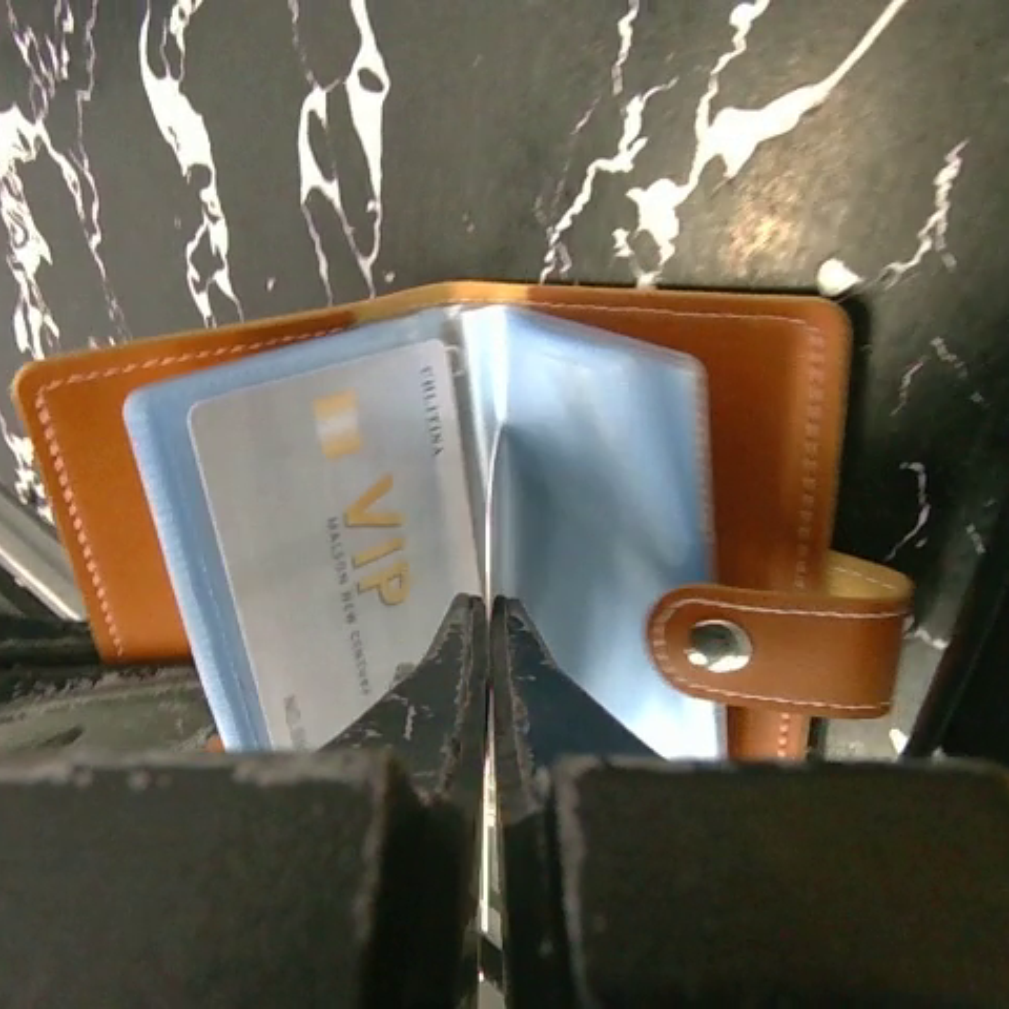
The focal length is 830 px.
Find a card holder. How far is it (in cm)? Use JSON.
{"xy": [772, 352], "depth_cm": 12.6}
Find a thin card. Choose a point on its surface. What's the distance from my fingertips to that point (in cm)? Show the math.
Where the fingertips would meet: pixel (492, 621), depth ≈ 14.9 cm
Thin card: pixel (341, 524), depth ≈ 14.7 cm
Forward = object depth - fingertip depth = 14.7 - 14.9 = -0.2 cm
Right of the fingertips ≈ -2.7 cm
Down from the fingertips ≈ -1.7 cm
Straight-line distance = sqrt(forward^2 + right^2 + down^2) = sqrt((-0.2)^2 + (-2.7)^2 + (-1.7)^2) = 3.2 cm
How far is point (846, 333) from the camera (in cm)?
12.2
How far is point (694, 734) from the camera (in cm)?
14.5
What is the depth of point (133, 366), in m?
0.131
